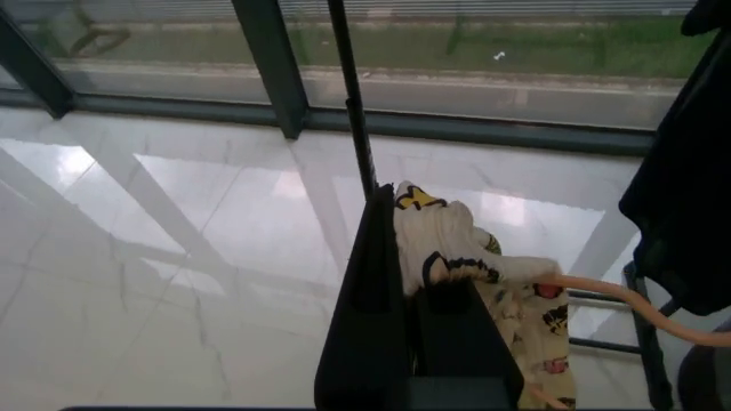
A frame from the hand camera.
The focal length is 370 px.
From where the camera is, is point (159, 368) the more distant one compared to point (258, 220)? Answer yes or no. No.
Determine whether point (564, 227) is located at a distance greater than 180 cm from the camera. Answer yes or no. No.
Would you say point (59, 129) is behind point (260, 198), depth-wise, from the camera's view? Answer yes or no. Yes.
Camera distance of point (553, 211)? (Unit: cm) 124 cm.
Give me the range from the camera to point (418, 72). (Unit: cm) 135 cm.
